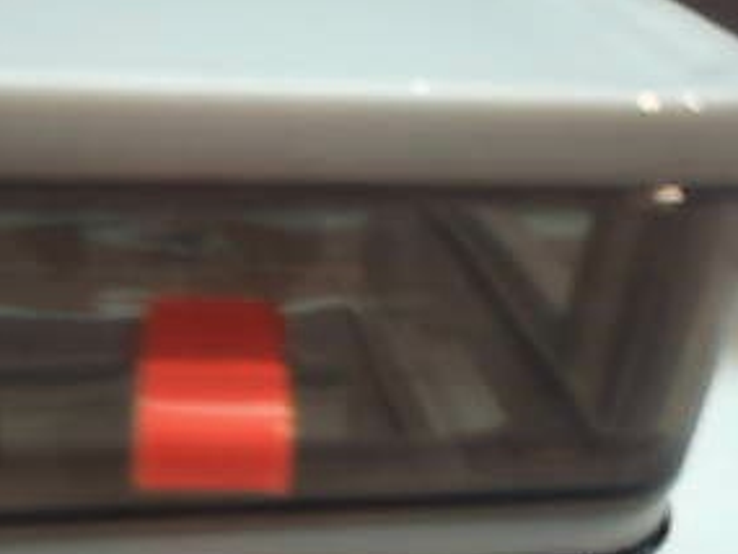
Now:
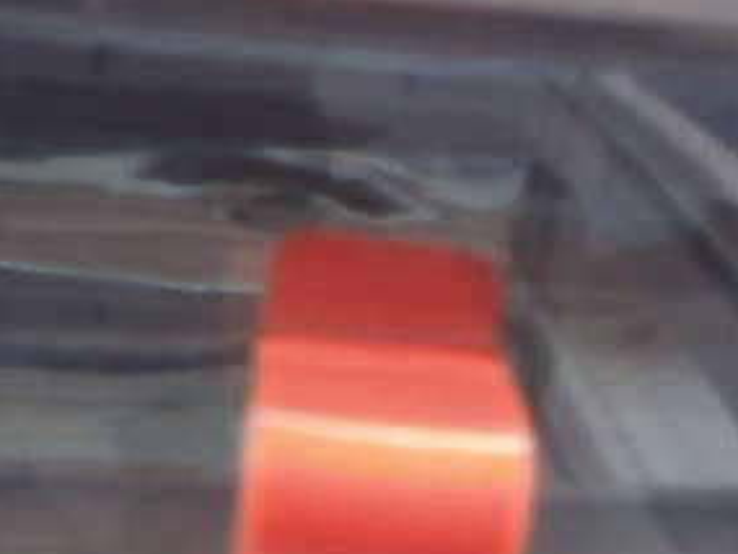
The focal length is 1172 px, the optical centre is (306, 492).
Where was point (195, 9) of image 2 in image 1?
[90, 185]
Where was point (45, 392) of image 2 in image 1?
[19, 399]
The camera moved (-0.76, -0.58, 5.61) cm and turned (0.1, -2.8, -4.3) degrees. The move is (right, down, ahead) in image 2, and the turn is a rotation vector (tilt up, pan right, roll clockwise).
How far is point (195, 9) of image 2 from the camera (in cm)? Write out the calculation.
In image 1: (90, 185)
Lens distortion: small
With the camera's turn undone = (90, 185) rotated by (-0.1, 2.8, 4.3) degrees = (172, 176)
Shift in y = 176 - 9 = 167 px
Pixels from centre = 176 - 492 = -316 px
Depth = (focal length · move down - pixels from centre · move ahead) / shift = (1172 · (-0.58) - (-316) · 5.61) / 167 = (-679.76 - (-1772.76)) / 167 = 1093 / 167 = 6.5 cm
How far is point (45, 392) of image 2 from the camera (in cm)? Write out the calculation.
In image 1: (19, 399)
Lens distortion: small
With the camera's turn undone = (19, 399) rotated by (-0.1, 2.8, 4.3) degrees = (87, 383)
Shift in x = 87 - 45 = 42 px
Pixels from centre = 87 - 306 = -219 px
Depth = (focal length · move right - pixels from centre · move ahead) / shift = (1172 · (-0.76) - (-219) · 5.61) / 42 = (-890.72 - (-1228.59)) / 42 = 337.87 / 42 = 8.0 cm
